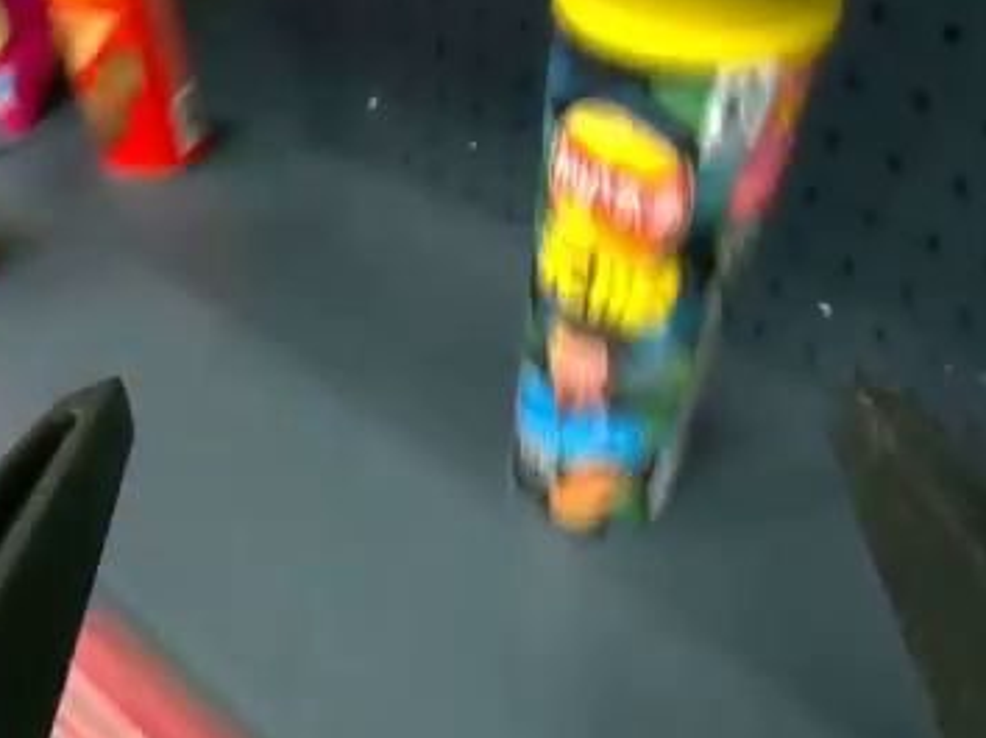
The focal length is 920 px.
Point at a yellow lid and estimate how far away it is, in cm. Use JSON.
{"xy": [678, 6], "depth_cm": 21.8}
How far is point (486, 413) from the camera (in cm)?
42.1
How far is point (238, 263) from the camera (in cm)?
49.0
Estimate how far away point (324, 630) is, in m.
0.343
